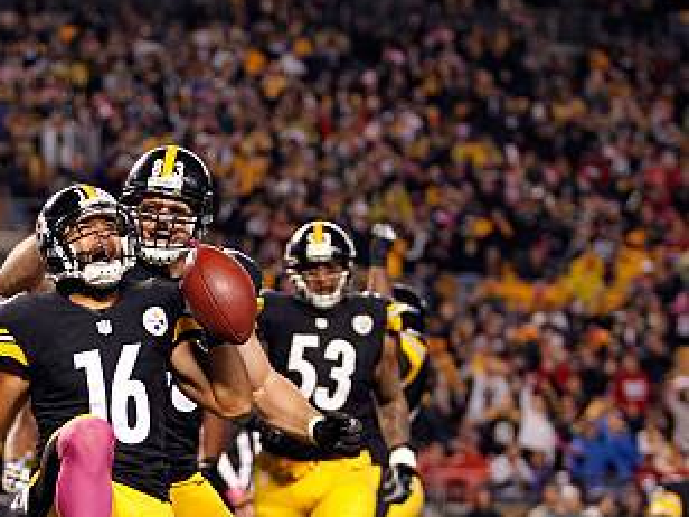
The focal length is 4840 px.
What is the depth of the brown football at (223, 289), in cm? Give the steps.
Opposite edges: (219, 247), (219, 341)
True size ~ 25.2 cm
Size in pixels = 341 - 247 = 94 px
Depth = focal length * true size / size in pixels = 4840 * 25.2 / 94 = 1297.5 cm
